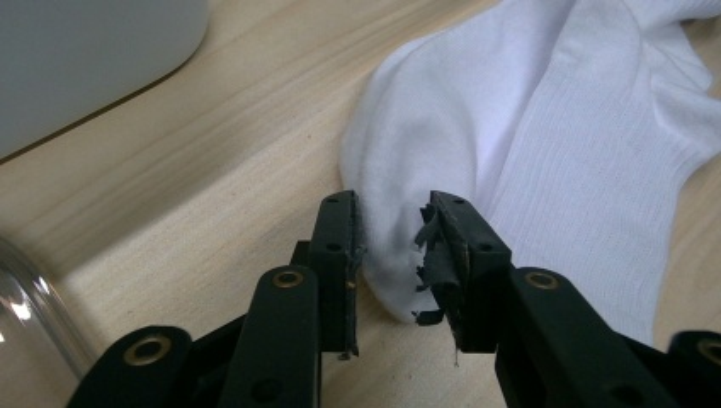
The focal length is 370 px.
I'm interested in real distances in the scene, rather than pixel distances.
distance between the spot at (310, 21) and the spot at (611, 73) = 12.5 centimeters.
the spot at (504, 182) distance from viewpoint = 12.6 centimeters.
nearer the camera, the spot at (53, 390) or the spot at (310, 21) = The spot at (53, 390).
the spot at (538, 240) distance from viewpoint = 13.0 centimeters.
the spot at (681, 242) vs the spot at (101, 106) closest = The spot at (101, 106).
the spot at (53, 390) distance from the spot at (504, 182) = 14.4 centimeters.
